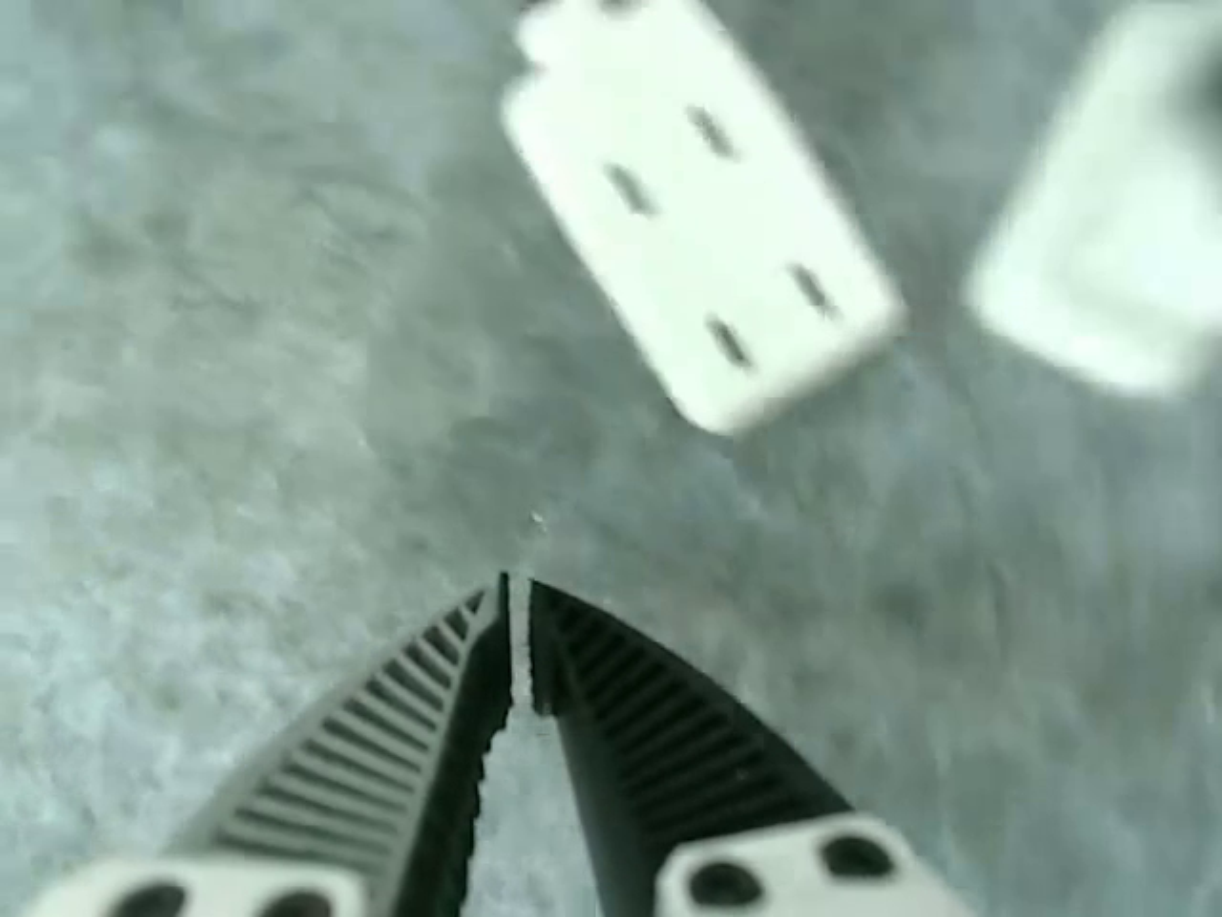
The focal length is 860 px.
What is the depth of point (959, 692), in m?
0.129
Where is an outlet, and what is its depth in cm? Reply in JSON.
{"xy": [697, 213], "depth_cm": 10.4}
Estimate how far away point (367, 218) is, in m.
0.126
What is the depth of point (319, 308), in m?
0.129
